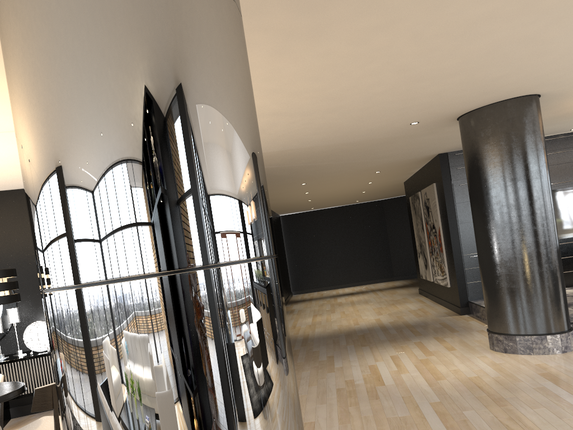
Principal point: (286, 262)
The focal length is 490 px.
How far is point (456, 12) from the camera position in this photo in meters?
2.91

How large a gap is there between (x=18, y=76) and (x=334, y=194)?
1165cm

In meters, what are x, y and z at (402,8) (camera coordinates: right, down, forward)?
(0.65, -1.41, 2.76)

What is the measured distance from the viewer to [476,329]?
23.0ft

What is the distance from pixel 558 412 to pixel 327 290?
12974 mm

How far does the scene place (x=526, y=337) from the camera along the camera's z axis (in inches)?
210

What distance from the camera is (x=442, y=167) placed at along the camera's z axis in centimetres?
825

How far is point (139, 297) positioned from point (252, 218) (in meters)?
0.30

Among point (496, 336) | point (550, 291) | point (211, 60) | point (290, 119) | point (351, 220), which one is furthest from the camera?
point (351, 220)

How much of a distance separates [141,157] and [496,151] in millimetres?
5213

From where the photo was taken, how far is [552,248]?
17.1 ft

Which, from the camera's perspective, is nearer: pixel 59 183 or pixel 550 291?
pixel 59 183

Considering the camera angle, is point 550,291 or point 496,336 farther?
point 496,336

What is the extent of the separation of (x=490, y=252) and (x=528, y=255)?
1.34 feet

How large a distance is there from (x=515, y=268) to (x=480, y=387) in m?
1.51

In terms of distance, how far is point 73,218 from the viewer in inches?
35.5

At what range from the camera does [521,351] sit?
17.7ft

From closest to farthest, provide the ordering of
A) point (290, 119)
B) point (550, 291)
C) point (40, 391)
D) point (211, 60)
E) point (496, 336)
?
1. point (211, 60)
2. point (40, 391)
3. point (290, 119)
4. point (550, 291)
5. point (496, 336)

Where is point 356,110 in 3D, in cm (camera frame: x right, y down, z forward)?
(67, -146, 476)

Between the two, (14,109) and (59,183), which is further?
(14,109)

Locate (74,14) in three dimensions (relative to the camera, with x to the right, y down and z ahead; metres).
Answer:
(-0.37, -0.44, 0.87)

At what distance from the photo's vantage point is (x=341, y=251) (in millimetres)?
16598

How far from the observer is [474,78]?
429cm
